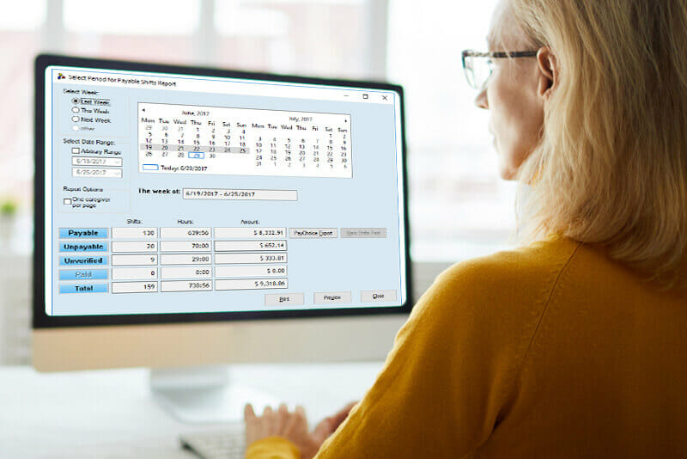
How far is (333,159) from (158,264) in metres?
0.30

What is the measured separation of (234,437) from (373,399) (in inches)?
13.4

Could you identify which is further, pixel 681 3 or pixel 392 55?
pixel 392 55

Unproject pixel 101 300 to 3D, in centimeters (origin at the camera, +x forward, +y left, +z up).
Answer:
(83, 33, -10)

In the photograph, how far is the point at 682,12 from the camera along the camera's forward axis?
2.08 ft

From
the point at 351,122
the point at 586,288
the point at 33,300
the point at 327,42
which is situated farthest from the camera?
the point at 327,42

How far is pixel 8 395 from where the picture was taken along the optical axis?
1.10m

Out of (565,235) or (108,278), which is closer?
(565,235)

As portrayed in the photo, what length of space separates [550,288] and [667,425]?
176 millimetres

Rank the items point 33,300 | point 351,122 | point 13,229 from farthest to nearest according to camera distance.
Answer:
point 13,229 > point 351,122 > point 33,300

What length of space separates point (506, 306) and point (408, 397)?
5.0 inches

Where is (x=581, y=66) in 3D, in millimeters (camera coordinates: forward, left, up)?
(649, -256, 175)

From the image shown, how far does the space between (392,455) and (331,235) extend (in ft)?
1.38

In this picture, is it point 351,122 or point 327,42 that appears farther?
point 327,42

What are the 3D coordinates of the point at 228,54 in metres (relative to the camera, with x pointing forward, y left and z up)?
(3.36, 0.64, 0.97)

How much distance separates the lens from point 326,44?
351 cm

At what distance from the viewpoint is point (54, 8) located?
309 centimetres

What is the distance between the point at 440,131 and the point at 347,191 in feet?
8.96

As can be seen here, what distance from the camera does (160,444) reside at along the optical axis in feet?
2.81

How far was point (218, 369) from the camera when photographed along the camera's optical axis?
1161 millimetres

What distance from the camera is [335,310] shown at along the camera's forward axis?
0.93 meters

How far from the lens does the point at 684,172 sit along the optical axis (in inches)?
24.9

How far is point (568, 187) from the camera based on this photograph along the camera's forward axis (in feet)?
2.18
